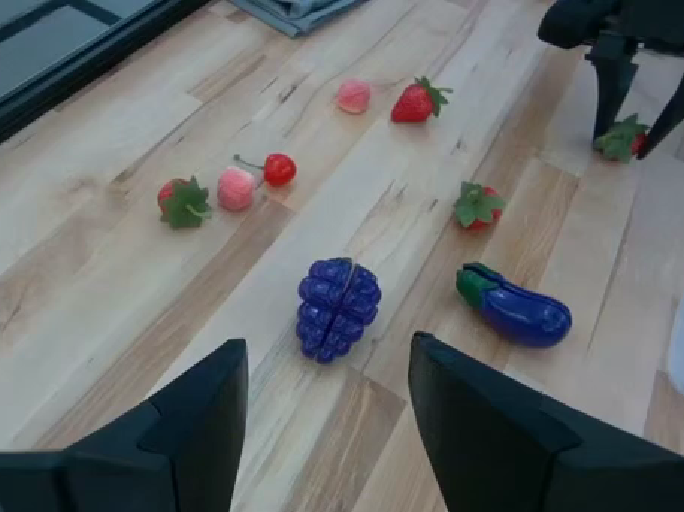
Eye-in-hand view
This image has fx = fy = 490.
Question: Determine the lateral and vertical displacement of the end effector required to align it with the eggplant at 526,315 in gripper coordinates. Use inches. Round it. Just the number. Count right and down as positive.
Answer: [6, 3]

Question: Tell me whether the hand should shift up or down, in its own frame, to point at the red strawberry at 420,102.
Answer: up

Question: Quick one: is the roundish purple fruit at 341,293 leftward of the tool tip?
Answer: no

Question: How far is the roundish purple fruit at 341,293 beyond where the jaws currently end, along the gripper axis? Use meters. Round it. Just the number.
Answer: 0.16

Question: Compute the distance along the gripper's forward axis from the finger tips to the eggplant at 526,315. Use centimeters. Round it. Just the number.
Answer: 18

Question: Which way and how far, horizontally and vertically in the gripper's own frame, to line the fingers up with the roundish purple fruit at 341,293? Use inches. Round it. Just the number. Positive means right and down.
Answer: [1, 2]

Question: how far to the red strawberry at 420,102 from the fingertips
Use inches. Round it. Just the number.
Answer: 14

